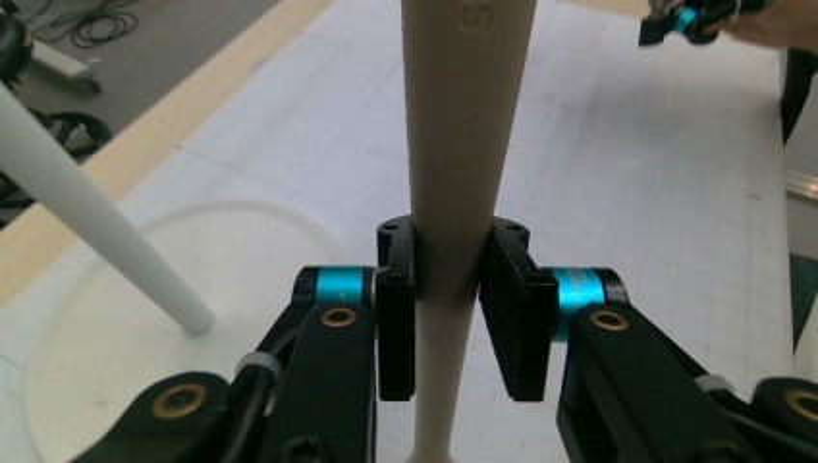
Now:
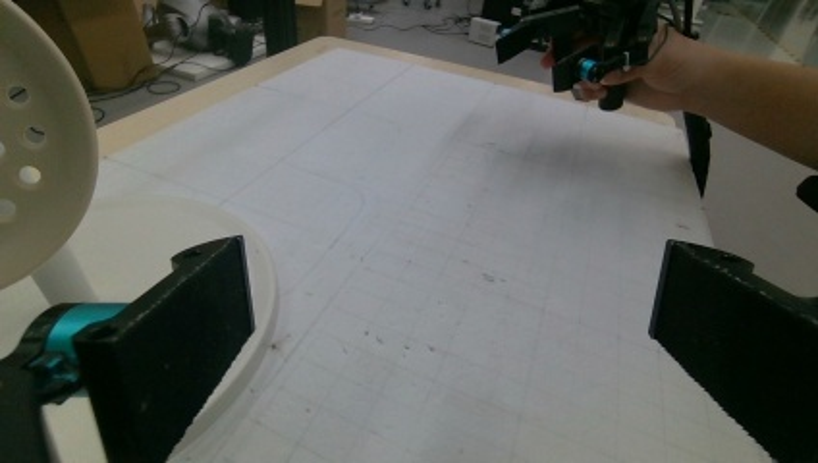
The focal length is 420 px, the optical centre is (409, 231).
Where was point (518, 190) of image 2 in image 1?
[579, 159]
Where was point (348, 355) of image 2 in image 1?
hidden
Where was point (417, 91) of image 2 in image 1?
hidden
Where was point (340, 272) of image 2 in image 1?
hidden
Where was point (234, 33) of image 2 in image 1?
out of view
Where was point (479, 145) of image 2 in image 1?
[539, 99]
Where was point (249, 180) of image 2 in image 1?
[313, 165]
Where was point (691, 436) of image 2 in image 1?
hidden
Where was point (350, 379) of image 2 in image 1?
hidden
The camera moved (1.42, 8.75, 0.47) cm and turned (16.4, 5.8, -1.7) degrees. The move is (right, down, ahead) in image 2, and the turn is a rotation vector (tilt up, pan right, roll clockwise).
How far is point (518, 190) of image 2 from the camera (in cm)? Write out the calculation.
In image 1: (579, 159)
Lens distortion: small
Without the rotation = (579, 159) rotated by (-16.4, -5.8, 1.7) degrees = (530, 285)
Shift in y = 285 - 190 = 95 px
Pixels from centre = 285 - 231 = 54 px
Depth = (focal length * move down - pixels from centre * move ahead) / shift = (420 * 8.75 - 54 * 0.47) / 95 = (3675 - 25.38) / 95 = 3649.62 / 95 = 38.4 cm
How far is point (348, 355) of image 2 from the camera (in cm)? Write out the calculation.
In image 1: hidden, so can't triangulate
Depth by eye ~ 23.4 cm
